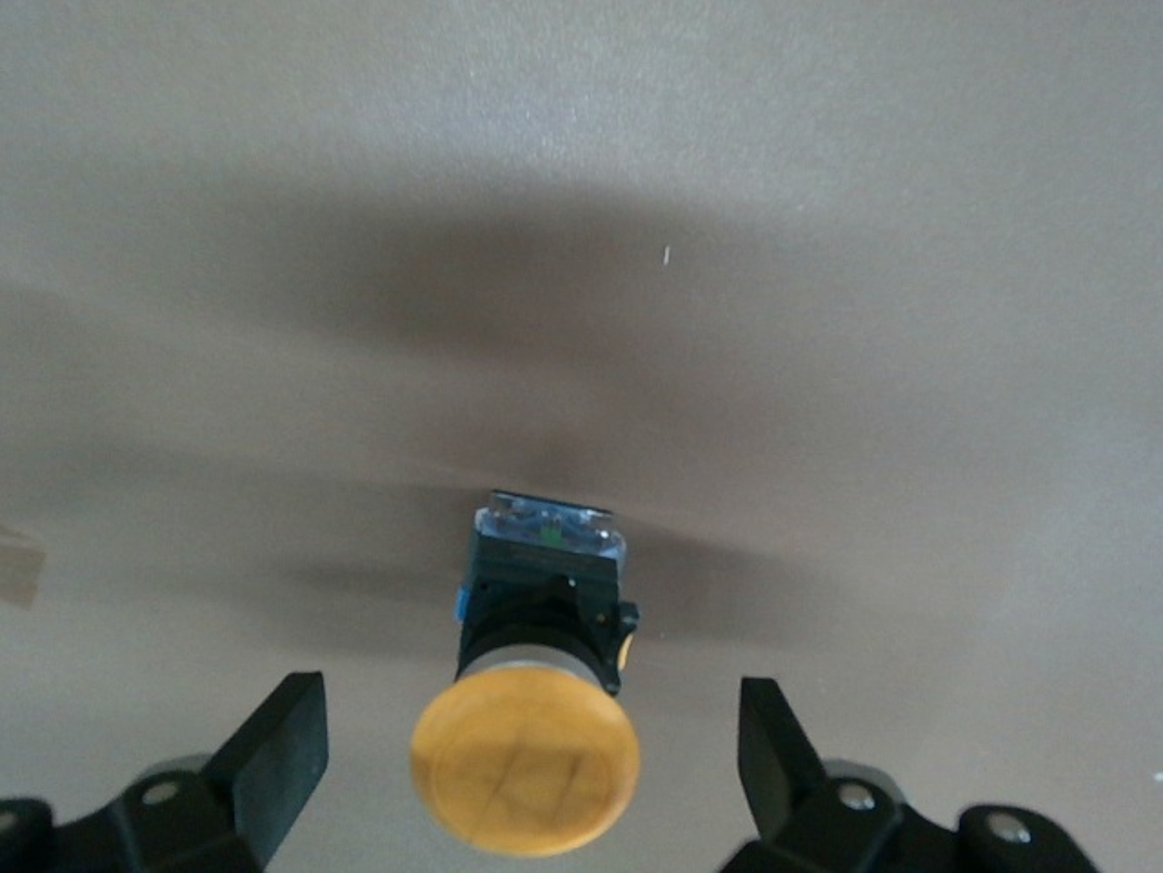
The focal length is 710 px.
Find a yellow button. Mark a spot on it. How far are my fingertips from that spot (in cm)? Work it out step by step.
Where the fingertips would meet: pixel (539, 695), depth ≈ 16.4 cm
Yellow button: pixel (522, 750), depth ≈ 11.3 cm
Forward = object depth − fingertip depth = 11.3 − 16.4 = -5.1 cm
Right of the fingertips ≈ 0.0 cm
Down from the fingertips ≈ -0.9 cm
Straight-line distance = √(forward² + right² + down²) = √((-5.1)² + 0.0² + (-0.9)²) = 5.2 cm
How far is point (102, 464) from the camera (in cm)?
17.5
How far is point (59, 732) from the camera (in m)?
0.202
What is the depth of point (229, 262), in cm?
15.9
